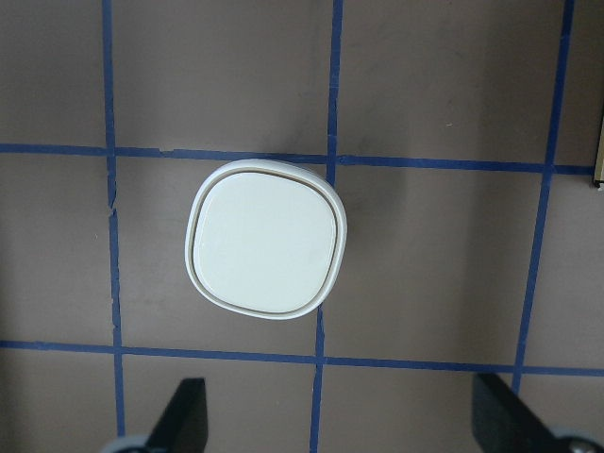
The forward offset of the lid at x=267, y=228 from the gripper's fingertips along the gripper's pointing direction is 20.0 cm.
Measured left/right from the fingertips, the lid at x=267, y=228 sits 4.3 cm to the left.
Seen from the wrist camera, the lid at x=267, y=228 sits off the gripper axis vertically, at 3.8 cm up.
